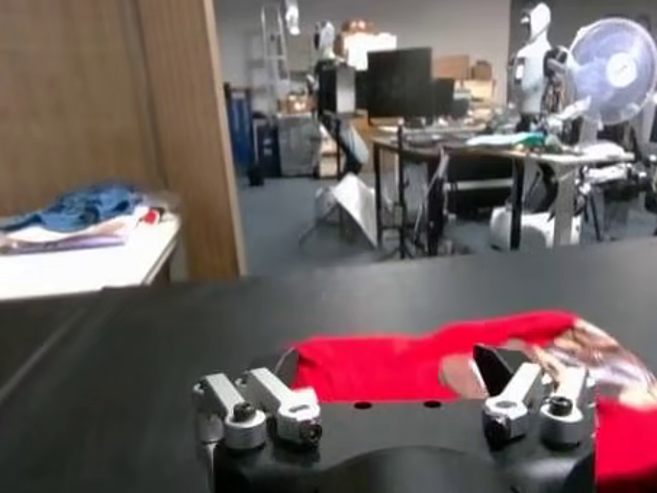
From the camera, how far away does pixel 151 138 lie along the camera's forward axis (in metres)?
1.434

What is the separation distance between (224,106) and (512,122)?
8.501ft

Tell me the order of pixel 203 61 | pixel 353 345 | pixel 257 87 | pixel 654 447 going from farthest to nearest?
pixel 257 87, pixel 203 61, pixel 353 345, pixel 654 447

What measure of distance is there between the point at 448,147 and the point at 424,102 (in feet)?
0.817

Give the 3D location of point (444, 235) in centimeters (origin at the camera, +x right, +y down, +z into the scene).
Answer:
(88.2, -8.2, 354.6)

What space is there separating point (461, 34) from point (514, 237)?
5.357 m

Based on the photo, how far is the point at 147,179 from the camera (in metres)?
1.455

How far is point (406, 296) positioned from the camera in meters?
0.593

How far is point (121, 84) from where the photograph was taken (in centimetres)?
136.4

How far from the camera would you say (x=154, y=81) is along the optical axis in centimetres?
136.6

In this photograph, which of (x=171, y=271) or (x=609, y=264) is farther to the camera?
(x=171, y=271)

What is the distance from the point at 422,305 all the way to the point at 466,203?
378.9 centimetres

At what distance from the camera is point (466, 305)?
560 millimetres

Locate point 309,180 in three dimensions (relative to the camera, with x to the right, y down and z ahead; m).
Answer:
(-0.224, -0.831, 6.062)

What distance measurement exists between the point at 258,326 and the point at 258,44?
7525 millimetres

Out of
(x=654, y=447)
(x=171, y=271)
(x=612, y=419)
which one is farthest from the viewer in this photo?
(x=171, y=271)

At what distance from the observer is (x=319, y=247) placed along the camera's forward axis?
3.529 m

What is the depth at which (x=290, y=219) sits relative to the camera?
432.0cm

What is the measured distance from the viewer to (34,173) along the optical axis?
4.396 ft

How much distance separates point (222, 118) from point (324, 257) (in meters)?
2.325

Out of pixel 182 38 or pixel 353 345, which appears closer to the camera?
pixel 353 345

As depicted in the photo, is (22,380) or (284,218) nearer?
(22,380)

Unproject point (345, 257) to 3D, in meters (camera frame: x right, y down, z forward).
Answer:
(0.126, 0.074, 3.276)
